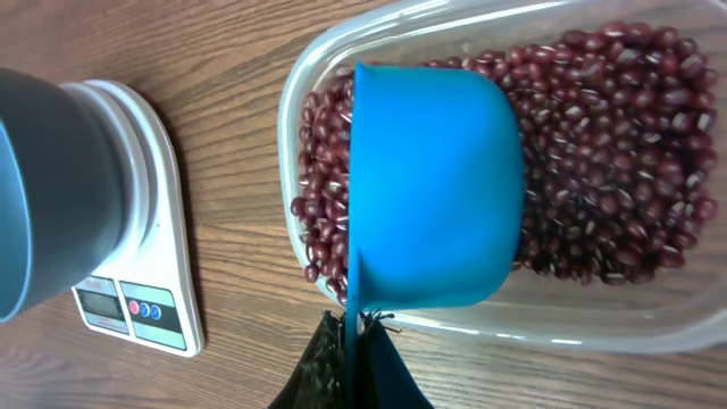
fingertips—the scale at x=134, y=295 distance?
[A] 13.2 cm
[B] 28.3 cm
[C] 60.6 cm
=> B
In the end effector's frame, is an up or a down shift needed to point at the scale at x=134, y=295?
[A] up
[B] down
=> B
